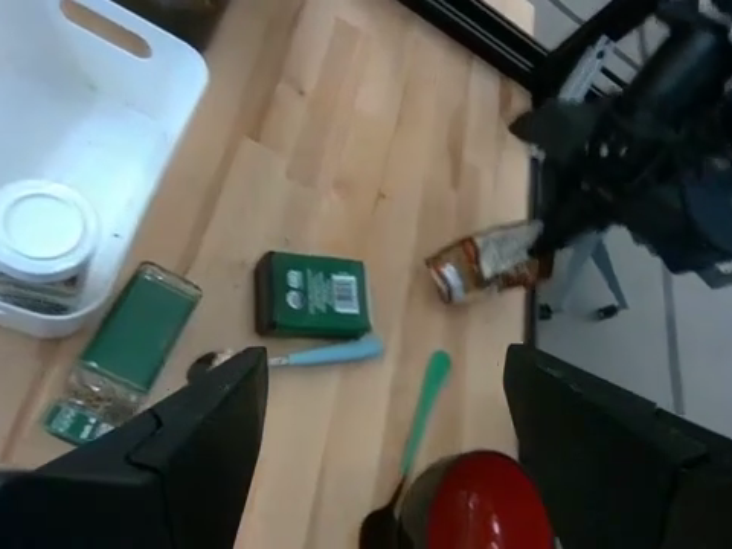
The estimated width of the green box at (311, 287) is 6.0 cm.
The picture puts the green box at (311, 287) at a depth of 36.0 cm.
Lengthwise, the green box at (311, 287) comes in at around 8.5 cm.
